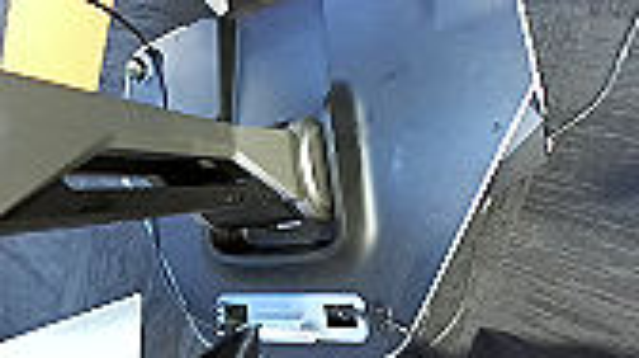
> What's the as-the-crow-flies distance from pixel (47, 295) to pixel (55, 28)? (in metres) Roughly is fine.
A straight line from pixel (47, 295) to pixel (55, 28) would be 0.89 meters long.
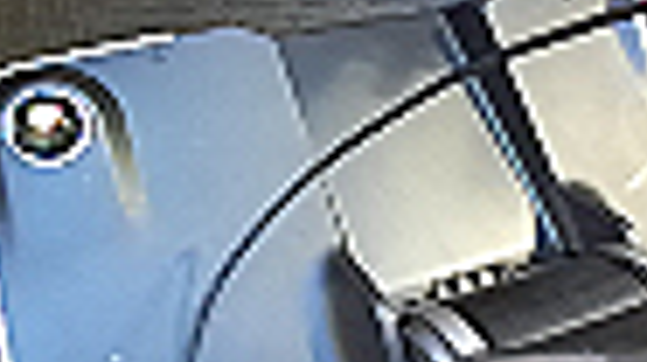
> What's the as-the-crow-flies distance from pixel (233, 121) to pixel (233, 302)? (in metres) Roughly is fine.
A straight line from pixel (233, 121) to pixel (233, 302) would be 0.13 meters long.
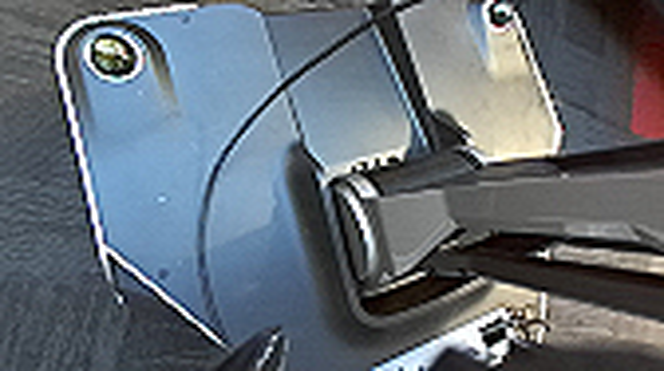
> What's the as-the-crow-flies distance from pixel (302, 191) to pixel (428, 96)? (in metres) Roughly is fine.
A straight line from pixel (302, 191) to pixel (428, 96) would be 0.23 meters long.
